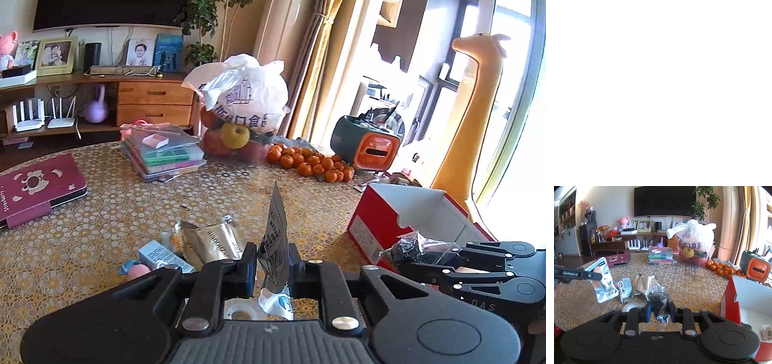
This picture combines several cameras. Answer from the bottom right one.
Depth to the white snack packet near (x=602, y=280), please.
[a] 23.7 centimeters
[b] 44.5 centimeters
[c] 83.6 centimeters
[a] 23.7 centimeters
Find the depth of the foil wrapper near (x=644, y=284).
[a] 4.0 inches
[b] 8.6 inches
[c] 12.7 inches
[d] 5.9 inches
[c] 12.7 inches
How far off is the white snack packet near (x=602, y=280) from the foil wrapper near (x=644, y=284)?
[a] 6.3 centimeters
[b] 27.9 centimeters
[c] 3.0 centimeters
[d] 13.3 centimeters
[d] 13.3 centimeters
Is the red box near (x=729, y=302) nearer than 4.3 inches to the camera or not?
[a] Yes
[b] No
[b] No
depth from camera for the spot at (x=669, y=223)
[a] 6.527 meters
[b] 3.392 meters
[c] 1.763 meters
[c] 1.763 meters
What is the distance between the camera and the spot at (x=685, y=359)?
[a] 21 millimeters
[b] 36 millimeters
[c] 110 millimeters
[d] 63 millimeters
[b] 36 millimeters
